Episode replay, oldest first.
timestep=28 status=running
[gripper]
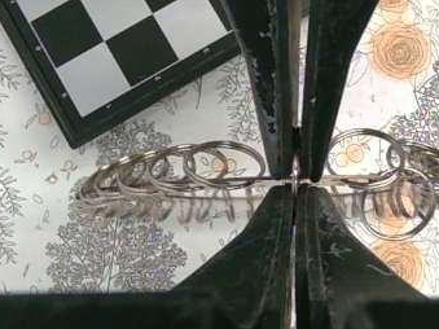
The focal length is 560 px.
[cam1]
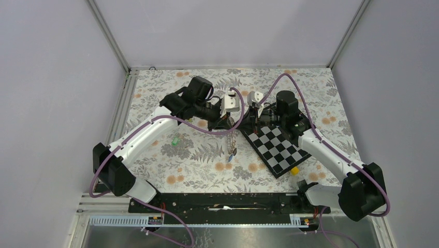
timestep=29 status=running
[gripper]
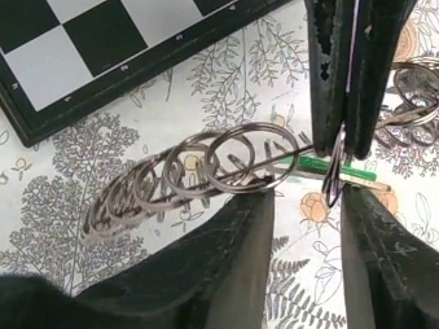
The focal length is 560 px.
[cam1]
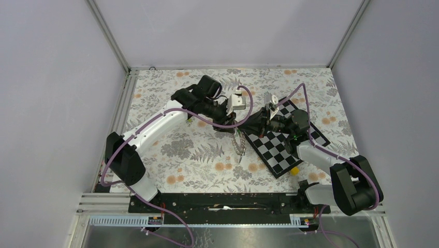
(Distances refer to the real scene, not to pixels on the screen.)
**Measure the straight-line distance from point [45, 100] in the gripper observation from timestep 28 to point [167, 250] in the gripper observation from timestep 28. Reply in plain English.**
Best guess: 12.3 cm.

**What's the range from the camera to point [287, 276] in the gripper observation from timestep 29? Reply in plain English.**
It's roughly 34.8 cm from the lens.

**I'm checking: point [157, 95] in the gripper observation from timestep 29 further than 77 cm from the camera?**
nope

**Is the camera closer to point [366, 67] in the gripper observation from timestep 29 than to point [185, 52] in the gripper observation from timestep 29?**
yep

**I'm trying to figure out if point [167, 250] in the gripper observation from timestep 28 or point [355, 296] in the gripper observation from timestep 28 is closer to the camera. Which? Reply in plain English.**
It's point [355, 296] in the gripper observation from timestep 28.

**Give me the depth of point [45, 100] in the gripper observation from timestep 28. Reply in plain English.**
Its depth is about 37.2 cm.

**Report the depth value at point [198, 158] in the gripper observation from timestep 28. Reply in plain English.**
About 38.0 cm.

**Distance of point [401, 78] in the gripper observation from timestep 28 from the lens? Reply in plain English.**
Approximately 36.5 cm.

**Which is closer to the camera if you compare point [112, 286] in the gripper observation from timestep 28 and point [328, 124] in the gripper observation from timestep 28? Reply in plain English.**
That's point [328, 124] in the gripper observation from timestep 28.

